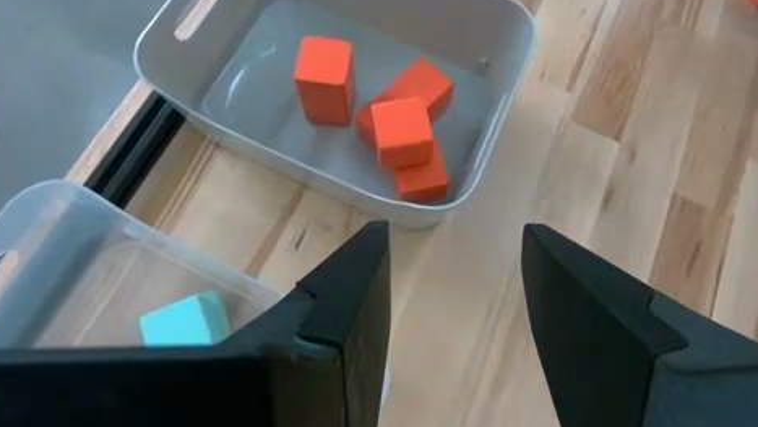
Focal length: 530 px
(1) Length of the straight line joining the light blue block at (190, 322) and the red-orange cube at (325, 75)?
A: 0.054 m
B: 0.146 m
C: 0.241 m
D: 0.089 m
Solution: B
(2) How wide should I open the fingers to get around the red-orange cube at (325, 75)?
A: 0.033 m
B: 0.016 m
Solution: A
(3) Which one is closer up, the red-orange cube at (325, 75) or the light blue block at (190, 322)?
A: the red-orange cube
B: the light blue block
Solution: B
